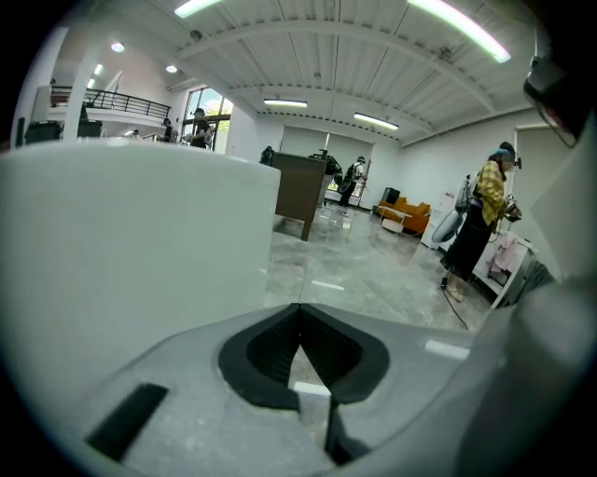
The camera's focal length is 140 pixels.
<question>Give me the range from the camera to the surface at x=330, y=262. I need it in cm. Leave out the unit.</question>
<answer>111.7</answer>
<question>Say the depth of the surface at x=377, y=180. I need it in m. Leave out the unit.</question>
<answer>4.774</answer>
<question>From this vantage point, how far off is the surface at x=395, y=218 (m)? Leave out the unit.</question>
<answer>3.158</answer>
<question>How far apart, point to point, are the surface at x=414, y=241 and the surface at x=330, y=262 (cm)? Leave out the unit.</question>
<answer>250.6</answer>
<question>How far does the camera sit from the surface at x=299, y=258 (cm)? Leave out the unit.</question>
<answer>108.3</answer>
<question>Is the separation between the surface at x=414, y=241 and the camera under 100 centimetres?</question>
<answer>No.</answer>
